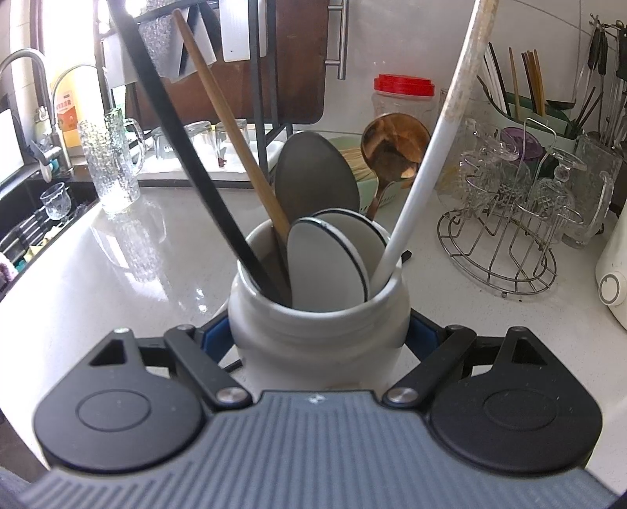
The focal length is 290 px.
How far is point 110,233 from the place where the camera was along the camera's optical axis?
0.341m

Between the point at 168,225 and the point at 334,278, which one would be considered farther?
the point at 168,225

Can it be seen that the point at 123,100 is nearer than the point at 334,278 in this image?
No

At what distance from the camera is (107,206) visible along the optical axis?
385 millimetres

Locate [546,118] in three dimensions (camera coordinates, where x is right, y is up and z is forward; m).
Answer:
(0.358, 0.192, 0.317)

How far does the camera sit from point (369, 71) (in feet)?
1.383

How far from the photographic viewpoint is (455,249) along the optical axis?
31.2 cm

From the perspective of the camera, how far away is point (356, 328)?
0.082m

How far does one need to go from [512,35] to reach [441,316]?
476 millimetres

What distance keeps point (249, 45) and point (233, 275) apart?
0.907 ft

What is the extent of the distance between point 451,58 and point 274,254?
47.1cm

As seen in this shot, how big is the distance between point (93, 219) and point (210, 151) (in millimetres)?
235

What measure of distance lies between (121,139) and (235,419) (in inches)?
18.46

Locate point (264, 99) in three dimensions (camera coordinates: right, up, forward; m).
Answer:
(-0.084, 0.224, 0.412)

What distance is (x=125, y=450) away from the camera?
0.033m

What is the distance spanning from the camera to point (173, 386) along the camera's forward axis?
5.4cm

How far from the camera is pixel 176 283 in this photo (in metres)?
0.272

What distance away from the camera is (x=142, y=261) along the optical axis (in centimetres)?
29.6

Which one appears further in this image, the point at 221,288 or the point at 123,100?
the point at 123,100

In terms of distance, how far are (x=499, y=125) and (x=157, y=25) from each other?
0.510 meters

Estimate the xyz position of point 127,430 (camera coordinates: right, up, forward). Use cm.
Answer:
(-3.7, -3.7, 3.8)

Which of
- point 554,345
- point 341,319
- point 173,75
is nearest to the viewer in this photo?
point 341,319

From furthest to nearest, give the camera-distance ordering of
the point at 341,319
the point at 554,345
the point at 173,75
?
the point at 173,75 → the point at 554,345 → the point at 341,319
